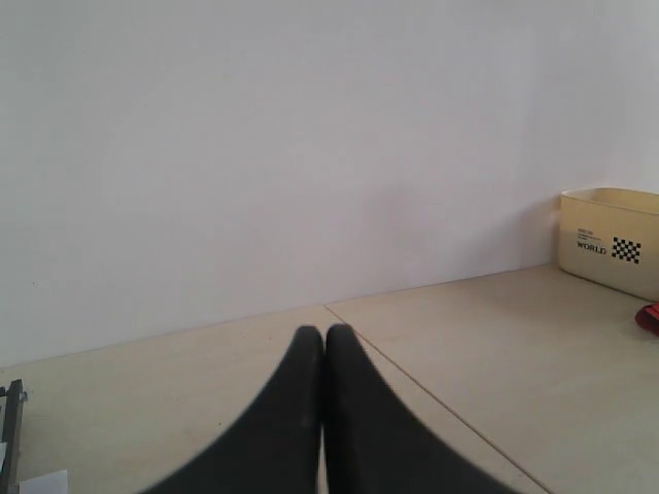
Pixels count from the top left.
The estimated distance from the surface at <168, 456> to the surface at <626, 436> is 43.1 cm.
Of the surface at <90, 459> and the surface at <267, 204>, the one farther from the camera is the surface at <267, 204>.
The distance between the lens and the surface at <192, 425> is 50.8 cm.
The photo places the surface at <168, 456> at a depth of 46.7 cm.
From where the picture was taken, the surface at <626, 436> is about 49.0 cm away.
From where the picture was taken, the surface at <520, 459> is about 46.0 cm away.
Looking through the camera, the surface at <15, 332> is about 61.5 cm away.
